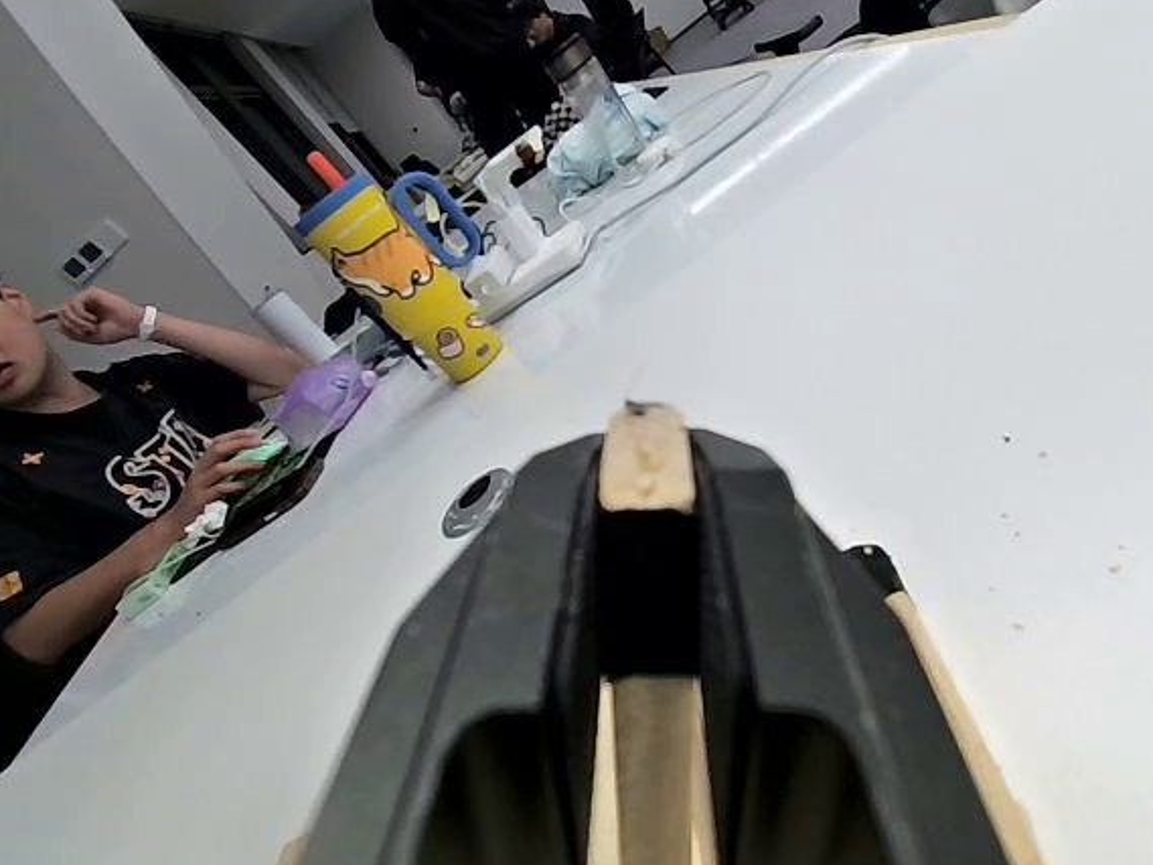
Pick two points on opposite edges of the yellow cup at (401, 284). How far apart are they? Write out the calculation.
Actual size ≈ 7.3 cm
Endpoints: (379, 305), (435, 255)
Size in the image = √((435 − 379)² + (305 − 255)²) = 75 px
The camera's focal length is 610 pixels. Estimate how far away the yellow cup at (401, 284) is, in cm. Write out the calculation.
Distance from the camera = focal length × actual size ÷ size in the image = 610 × 7.3 ÷ 75 = 59.4 cm
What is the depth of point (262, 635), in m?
0.47
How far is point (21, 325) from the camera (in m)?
0.91
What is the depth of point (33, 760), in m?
0.58
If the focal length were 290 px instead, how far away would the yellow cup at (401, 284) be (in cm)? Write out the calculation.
Distance from the camera = focal length × actual size ÷ size in the image = 290 × 7.3 ÷ 75 = 28.2 cm
